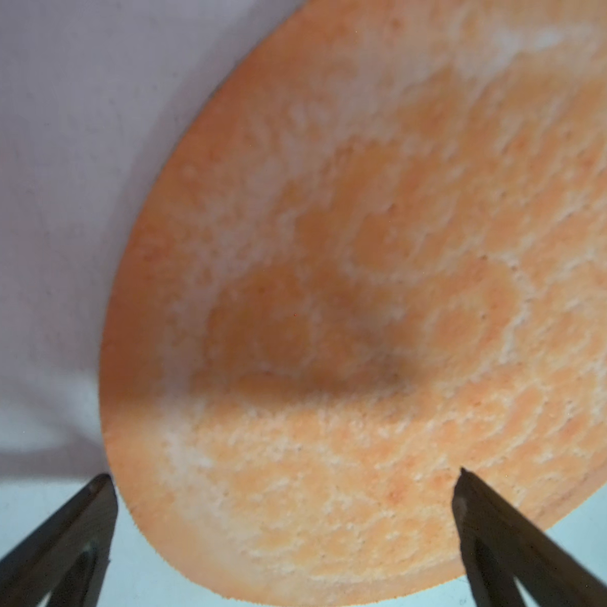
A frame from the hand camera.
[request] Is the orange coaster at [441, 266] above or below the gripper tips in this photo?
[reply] Above
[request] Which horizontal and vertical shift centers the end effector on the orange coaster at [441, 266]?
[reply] Right: 43 mm, up: 55 mm
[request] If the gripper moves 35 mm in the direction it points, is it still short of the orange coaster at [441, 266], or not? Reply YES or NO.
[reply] NO
